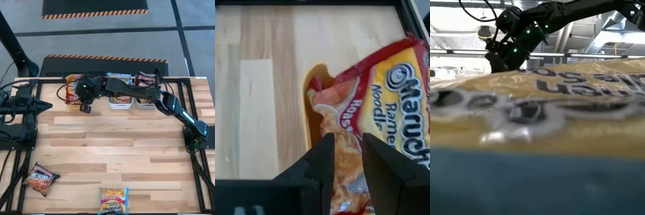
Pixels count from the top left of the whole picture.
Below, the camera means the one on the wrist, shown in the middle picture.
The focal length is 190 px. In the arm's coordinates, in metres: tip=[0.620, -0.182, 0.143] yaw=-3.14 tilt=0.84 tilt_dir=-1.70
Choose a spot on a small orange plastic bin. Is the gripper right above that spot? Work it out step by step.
Small orange plastic bin: at (309, 107)
Where the gripper would land: (338, 156)
Error right in the image ≈ -0.023 m
Error up in the image ≈ 0.048 m
Image right, in the arm's axes = (cos(yaw), sin(yaw)) = (cos(-3.14), sin(-3.14)) = (-1.000, -0.002)
Image up, in the arm's axes = (-sin(yaw), cos(yaw)) = (0.002, -1.000)
Move = error right · image right + error up · image up = -0.023 · (-1.000, -0.002) + 0.048 · (0.002, -1.000) = (0.023, -0.048) m
Target = tip + move = (0.620, -0.182) + (0.023, -0.048) = (0.643, -0.230) m
Length of the move = √(0.023² + (-0.048)²) = 0.053 m
Lined up (within 0.02 m)? 0.053 ≥ 0.02, so no
